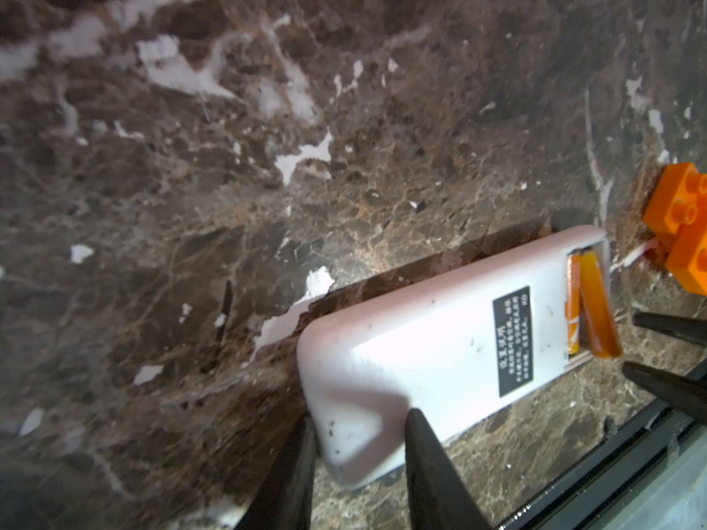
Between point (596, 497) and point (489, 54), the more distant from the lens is point (596, 497).
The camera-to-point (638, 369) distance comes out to 110 mm.
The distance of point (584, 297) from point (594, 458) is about 118 mm.
